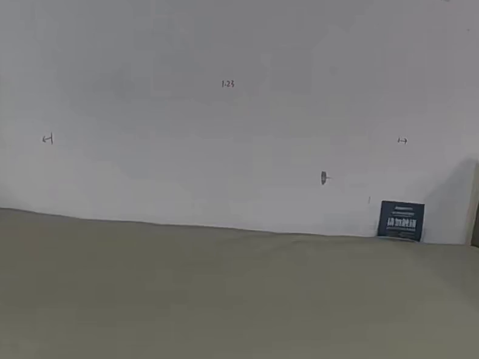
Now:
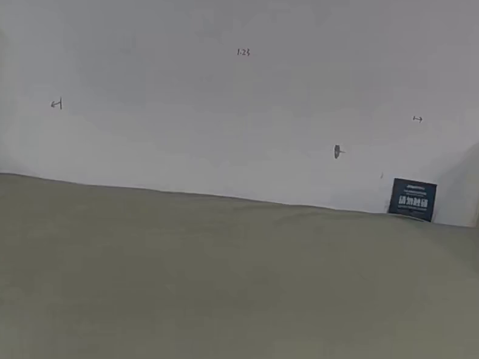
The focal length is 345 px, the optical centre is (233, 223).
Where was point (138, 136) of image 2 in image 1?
[129, 169]
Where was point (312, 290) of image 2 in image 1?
[301, 320]
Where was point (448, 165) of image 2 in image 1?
[435, 185]
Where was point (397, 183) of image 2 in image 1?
[385, 205]
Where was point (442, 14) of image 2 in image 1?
[423, 35]
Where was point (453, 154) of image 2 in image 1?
[440, 173]
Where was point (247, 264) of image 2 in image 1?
[238, 297]
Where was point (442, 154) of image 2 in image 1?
[429, 174]
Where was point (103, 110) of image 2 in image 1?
[94, 144]
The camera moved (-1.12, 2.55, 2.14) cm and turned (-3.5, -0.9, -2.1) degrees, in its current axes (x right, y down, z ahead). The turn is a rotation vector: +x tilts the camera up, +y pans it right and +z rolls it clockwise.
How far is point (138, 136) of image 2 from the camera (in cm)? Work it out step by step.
In image 1: (129, 169)
Lens distortion: small
With the camera's turn undone = (129, 169) rotated by (3.5, 0.9, 2.1) degrees = (136, 144)
Parallax in y = 144 − 136 = 8 px, too small to triangulate
Estimated depth ≈ 110.0 cm
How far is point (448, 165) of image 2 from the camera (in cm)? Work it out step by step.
In image 1: (435, 185)
Lens distortion: too large to triangulate
Estimated depth ≈ 107.6 cm
